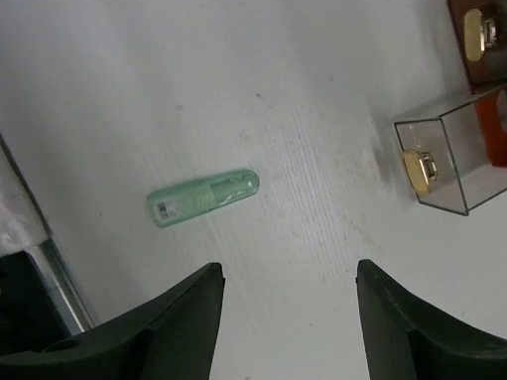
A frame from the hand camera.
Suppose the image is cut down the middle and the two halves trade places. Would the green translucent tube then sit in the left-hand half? No
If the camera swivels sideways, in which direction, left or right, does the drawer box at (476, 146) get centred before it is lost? Right
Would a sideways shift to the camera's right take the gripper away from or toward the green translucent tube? Away from
